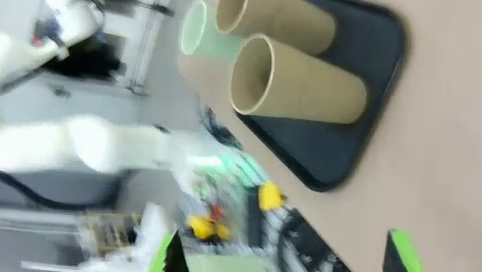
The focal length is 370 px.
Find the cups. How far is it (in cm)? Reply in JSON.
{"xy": [296, 83], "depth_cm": 37.4}
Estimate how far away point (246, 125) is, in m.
0.655
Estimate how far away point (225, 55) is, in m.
0.563
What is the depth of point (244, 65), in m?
0.421
